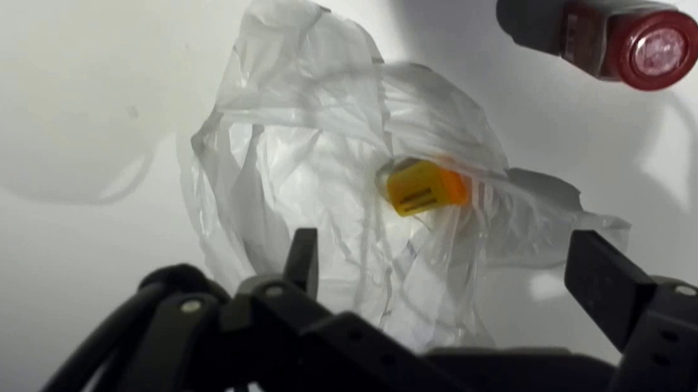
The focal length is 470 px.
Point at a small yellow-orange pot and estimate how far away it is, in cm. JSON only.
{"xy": [421, 189], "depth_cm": 38.0}
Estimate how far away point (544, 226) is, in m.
0.410
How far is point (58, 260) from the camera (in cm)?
49.8
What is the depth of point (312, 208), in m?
0.417
